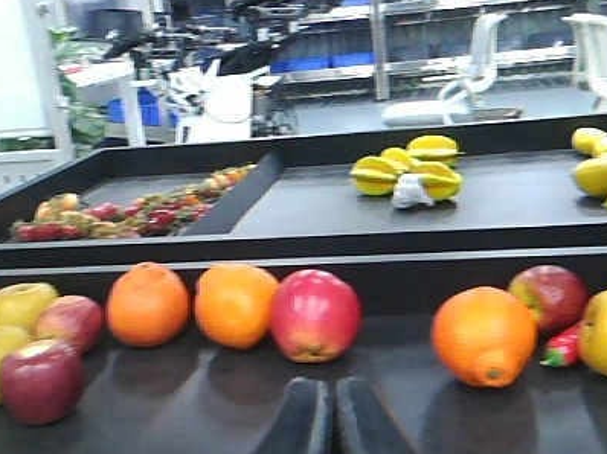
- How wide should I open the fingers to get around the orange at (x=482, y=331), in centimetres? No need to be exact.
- ~9 centimetres
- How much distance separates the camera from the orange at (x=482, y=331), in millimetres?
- ~675 millimetres
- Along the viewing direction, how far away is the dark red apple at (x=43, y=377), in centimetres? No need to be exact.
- ~70 centimetres
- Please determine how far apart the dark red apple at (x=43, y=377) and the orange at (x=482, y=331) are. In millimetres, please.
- ~401 millimetres
